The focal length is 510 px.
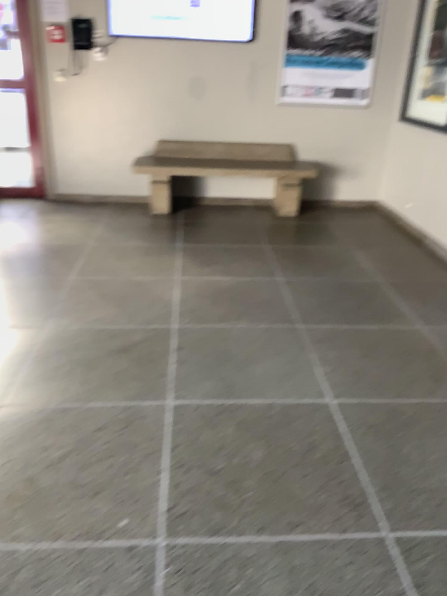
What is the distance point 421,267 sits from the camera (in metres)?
3.68

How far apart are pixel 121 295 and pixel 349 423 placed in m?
1.61

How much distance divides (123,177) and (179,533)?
393 centimetres

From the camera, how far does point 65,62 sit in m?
4.61

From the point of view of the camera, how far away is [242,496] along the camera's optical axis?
1685 mm

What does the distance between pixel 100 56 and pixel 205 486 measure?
4.12 m

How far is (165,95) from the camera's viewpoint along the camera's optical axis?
15.5 feet

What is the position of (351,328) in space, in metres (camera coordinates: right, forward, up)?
(0.71, 2.81, -0.18)

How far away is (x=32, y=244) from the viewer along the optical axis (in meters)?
3.85

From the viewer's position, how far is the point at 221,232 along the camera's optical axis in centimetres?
430

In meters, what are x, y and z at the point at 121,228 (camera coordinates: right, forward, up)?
(-0.88, 4.31, 0.58)

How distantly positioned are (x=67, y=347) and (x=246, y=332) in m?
0.92

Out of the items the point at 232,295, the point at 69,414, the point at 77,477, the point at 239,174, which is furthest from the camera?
the point at 239,174

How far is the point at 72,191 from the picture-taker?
4965 millimetres

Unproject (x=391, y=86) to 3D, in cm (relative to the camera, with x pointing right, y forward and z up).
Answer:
(157, 475, 197)

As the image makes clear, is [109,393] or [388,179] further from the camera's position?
[388,179]

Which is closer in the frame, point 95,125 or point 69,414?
point 69,414

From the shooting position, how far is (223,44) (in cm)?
456

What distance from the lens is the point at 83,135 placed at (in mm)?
4824

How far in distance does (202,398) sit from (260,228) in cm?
257

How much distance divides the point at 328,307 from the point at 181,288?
3.00 ft

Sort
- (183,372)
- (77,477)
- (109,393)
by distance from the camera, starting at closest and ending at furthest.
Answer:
(77,477) → (109,393) → (183,372)

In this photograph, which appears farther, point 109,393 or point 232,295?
point 232,295
